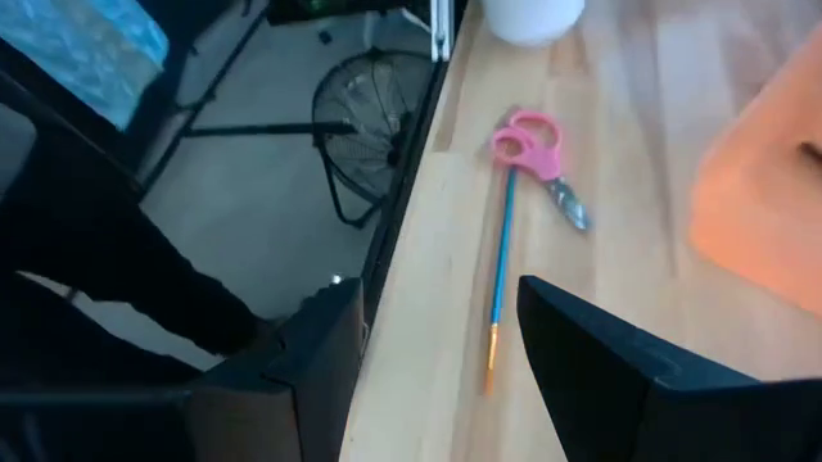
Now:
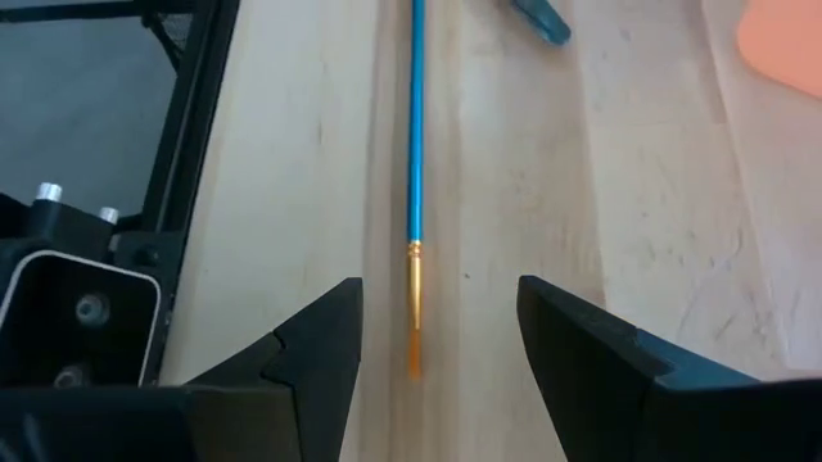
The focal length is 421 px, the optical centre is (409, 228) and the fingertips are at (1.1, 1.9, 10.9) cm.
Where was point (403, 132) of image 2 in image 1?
[494, 265]
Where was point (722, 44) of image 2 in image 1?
[683, 240]
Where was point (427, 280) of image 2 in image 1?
[498, 346]
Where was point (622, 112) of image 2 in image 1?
[617, 270]
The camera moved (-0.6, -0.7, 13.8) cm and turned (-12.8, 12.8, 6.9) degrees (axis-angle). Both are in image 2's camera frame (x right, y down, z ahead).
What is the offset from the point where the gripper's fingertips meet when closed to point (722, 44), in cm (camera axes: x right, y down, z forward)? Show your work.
Same point in image 1: (683, 240)
Lens distortion: small
Without the rotation = (683, 240) rotated by (12.8, -12.8, -6.9) degrees = (563, 123)
Disparity in x = 563 - 722 = -159 px
Pixels from centre = 563 - 409 = 154 px
Depth = (focal length · move right - pixels from centre · move ahead) / disparity = (421 · (-0.6) - 154 · 13.8) / (-159) = (-252.6 - 2125.2) / (-159) = -2377.8 / (-159) = 15.0 cm
Right of the camera ≈ 11.3 cm
Down from the camera ≈ -6.7 cm
From the fingertips = (right, down, depth) - fingertips = (11.3, -6.7, 15.0) - (1.1, 1.9, 10.9) = (10.2, -8.6, 4.1) cm
Is that point where the fingertips would close? no
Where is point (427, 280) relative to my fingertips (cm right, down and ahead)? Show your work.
Same point in image 1: (498, 346)
Lens distortion: small
Without the rotation = (498, 346) rotated by (12.8, -12.8, -6.9) degrees = (408, 242)
Disparity in y = 242 - 280 = -38 px
Pixels from centre = 242 - 228 = 14 px
Depth = (focal length · move down - pixels from centre · move ahead) / disparity = (421 · (-0.7) - 14 · 13.8) / (-38) = (-294.7 - 193.2) / (-38) = -487.9 / (-38) = 12.8 cm
Right of the camera = (x - centre x) · depth / focal length = (427 - 409) · 12.8 / 421 = 0.5 cm
Down from the camera = (y - centre y) · depth / focal length = (280 - 228) · 12.8 / 421 = 1.6 cm
From the fingertips = (right, down, depth) - fingertips = (0.5, 1.6, 12.8) - (1.1, 1.9, 10.9) = (-0.6, -0.3, 1.9) cm
Is that point where the fingertips would close? no
